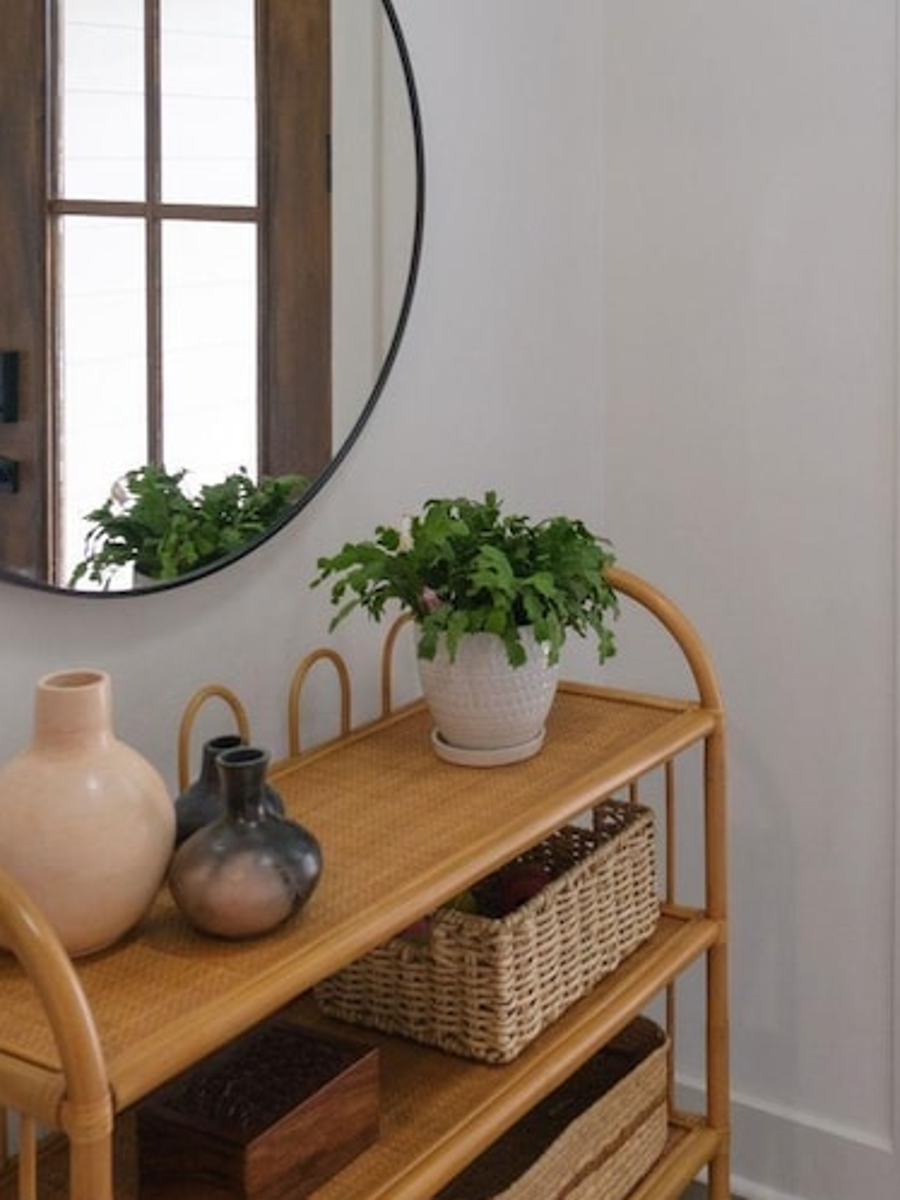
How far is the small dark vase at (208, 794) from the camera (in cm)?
147.4
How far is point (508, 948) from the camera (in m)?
1.73
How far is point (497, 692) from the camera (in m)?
1.79
